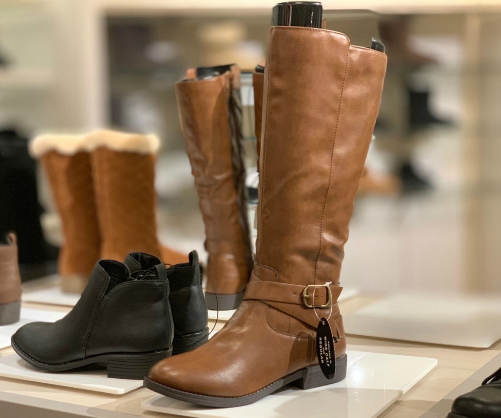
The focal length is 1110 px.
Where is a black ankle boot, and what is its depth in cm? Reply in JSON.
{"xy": [106, 326], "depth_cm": 140.8}
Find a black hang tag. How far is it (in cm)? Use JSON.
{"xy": [326, 349], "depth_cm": 135.4}
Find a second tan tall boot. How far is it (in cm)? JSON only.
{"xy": [217, 178], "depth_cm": 181.5}
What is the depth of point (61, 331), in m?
1.44
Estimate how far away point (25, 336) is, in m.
1.48
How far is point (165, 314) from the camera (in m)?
1.41
